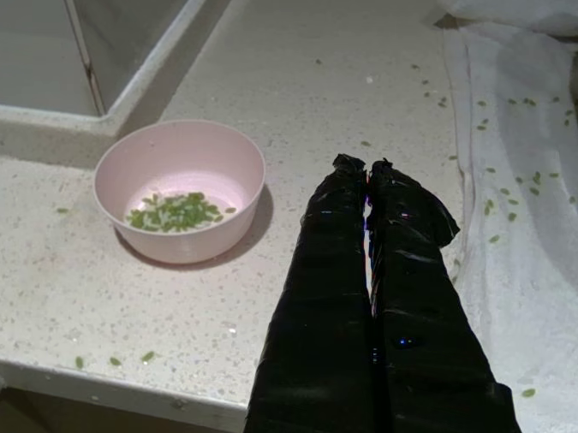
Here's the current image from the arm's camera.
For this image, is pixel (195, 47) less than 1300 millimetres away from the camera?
yes

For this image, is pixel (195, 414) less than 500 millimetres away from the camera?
yes

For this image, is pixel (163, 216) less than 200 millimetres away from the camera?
no

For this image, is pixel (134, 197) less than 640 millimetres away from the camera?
yes

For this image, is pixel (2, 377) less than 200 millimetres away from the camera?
no

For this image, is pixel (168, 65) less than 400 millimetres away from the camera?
no

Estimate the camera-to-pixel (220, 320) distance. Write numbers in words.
three hundred sixty-eight millimetres

